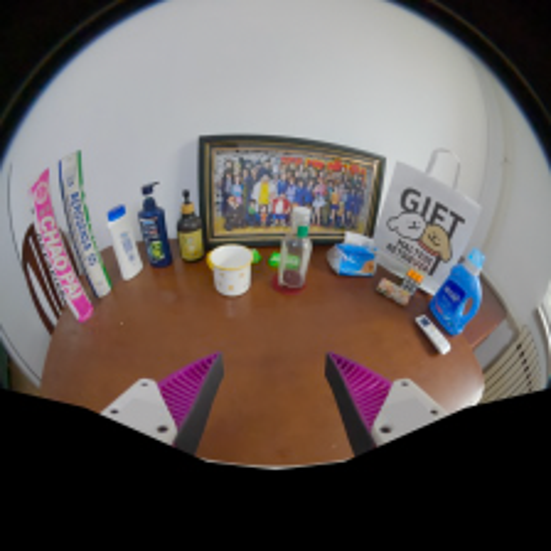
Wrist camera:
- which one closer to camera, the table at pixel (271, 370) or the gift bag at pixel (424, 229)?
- The table
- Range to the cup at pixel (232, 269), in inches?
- 17.3 in
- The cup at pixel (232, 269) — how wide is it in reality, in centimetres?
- 8.0 cm
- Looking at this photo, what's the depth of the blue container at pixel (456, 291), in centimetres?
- 41.7 cm
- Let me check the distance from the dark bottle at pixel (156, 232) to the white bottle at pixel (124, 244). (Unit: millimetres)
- 96 mm
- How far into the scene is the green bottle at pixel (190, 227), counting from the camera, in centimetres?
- 51.6 cm
